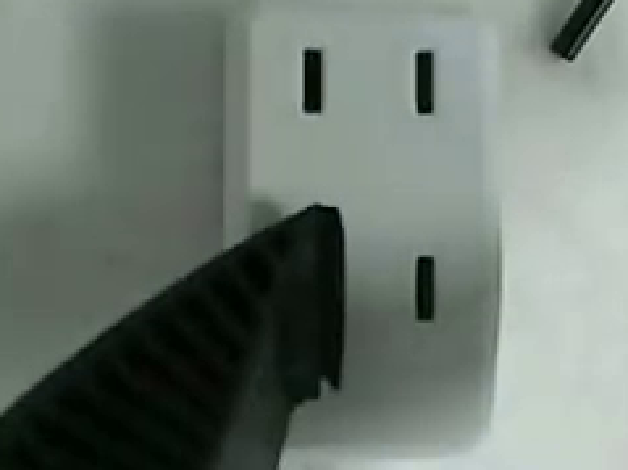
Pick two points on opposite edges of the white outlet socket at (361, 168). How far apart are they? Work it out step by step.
Real size ≈ 5.1 cm
Edges: (361, 9), (361, 455)
Size in pixels = 455 - 9 = 446 px
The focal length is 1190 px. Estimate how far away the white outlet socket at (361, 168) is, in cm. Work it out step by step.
Distance = focal length * real size / size in pixels = 1190 * 5.1 / 446 = 13.6 cm
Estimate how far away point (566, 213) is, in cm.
15.7
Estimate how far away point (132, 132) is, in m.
0.142
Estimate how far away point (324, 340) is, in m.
0.125
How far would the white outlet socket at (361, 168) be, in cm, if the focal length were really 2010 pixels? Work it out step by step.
Distance = focal length * real size / size in pixels = 2010 * 5.1 / 446 = 23.0 cm
